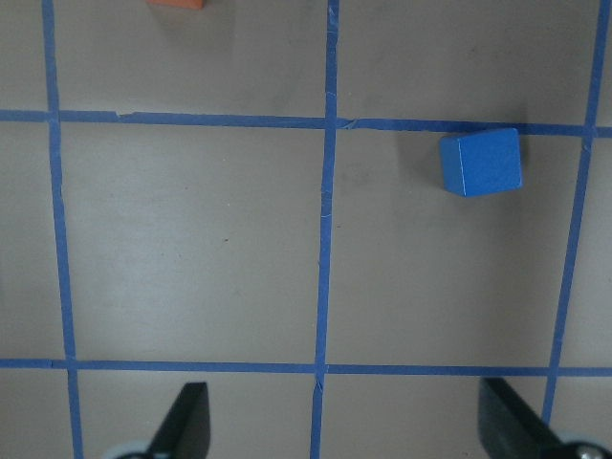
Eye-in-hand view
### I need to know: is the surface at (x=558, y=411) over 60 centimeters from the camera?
no

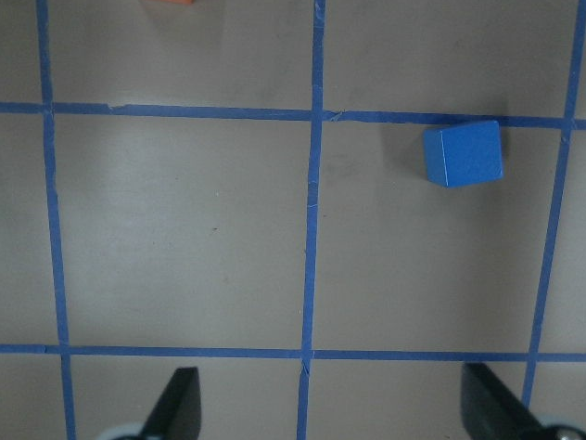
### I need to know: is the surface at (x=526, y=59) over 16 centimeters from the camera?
yes

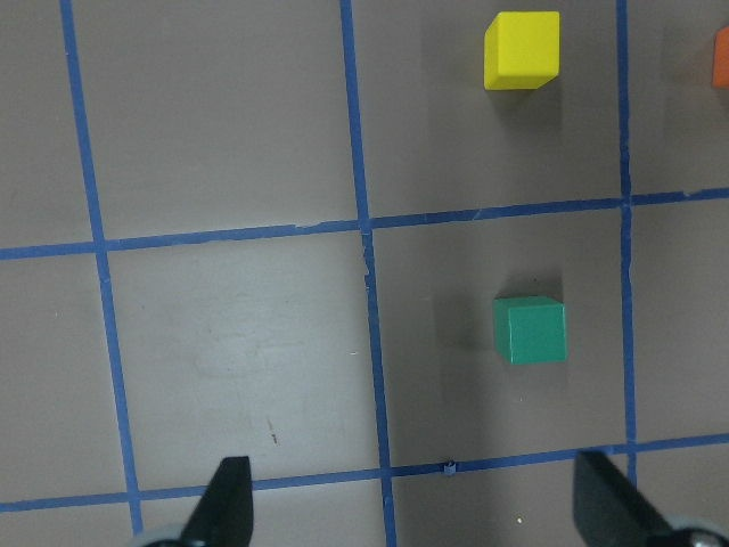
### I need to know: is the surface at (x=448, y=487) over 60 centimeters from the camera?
no

